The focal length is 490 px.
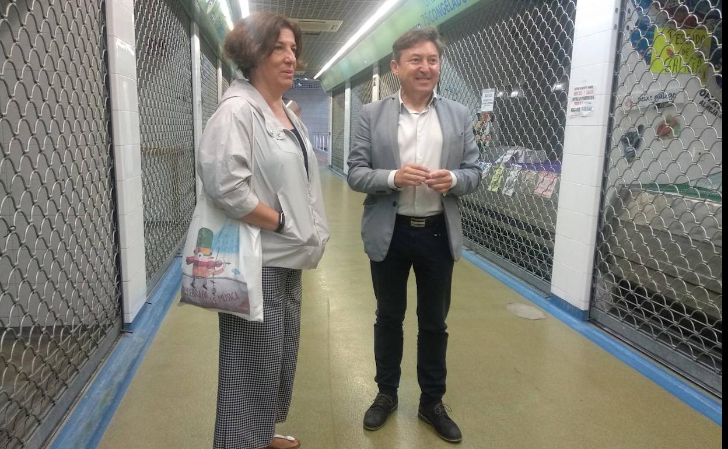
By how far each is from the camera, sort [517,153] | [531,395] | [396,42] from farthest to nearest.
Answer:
[517,153] > [531,395] > [396,42]

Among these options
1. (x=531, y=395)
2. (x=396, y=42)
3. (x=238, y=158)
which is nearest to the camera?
(x=238, y=158)

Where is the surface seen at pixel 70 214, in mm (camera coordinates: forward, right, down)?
(2424, -1454, -51)

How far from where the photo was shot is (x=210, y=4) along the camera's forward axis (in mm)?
5023

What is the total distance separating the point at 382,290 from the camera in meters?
1.89

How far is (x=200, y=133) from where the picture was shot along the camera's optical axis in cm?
552

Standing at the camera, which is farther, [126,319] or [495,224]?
[495,224]

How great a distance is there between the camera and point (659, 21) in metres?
2.55

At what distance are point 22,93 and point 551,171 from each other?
324cm

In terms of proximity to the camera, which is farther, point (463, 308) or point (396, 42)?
point (463, 308)

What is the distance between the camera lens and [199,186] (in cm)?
593

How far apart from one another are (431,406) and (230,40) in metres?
1.52

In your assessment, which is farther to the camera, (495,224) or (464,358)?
(495,224)

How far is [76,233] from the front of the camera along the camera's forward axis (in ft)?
7.63

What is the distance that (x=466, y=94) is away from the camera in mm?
4988

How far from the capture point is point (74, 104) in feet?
7.70

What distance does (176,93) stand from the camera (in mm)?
4562

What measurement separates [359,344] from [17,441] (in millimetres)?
1588

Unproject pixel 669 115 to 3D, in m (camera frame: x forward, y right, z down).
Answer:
(2.54, 1.59, -0.57)

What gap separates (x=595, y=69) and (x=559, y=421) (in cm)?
200

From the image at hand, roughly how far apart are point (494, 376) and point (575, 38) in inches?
84.6

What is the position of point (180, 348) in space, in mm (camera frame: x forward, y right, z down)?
(2635, -989, 668)

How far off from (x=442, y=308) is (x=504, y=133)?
2928mm
